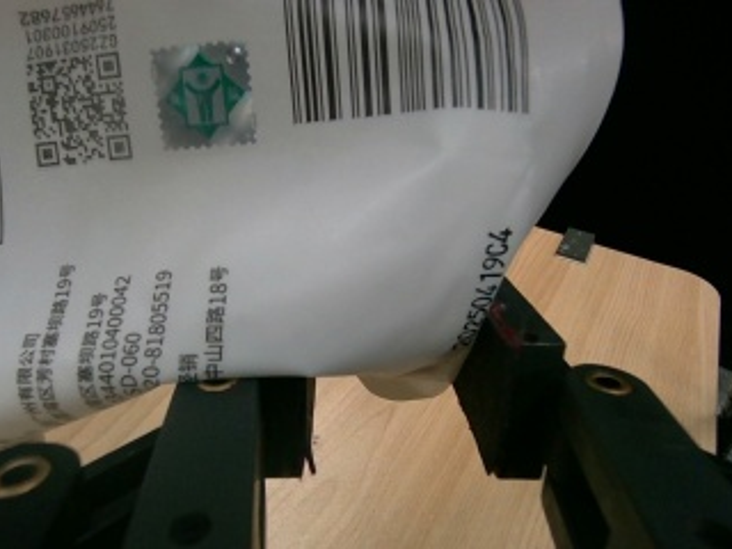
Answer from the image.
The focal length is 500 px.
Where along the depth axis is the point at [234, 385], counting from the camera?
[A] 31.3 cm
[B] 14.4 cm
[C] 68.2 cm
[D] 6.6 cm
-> D
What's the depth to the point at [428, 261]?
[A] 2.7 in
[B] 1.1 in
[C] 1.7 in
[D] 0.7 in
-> A
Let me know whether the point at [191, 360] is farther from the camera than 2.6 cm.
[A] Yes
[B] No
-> A
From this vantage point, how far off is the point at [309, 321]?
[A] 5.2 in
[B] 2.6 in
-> B
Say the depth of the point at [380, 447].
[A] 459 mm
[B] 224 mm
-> B
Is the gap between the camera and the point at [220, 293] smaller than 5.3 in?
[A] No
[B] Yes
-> B
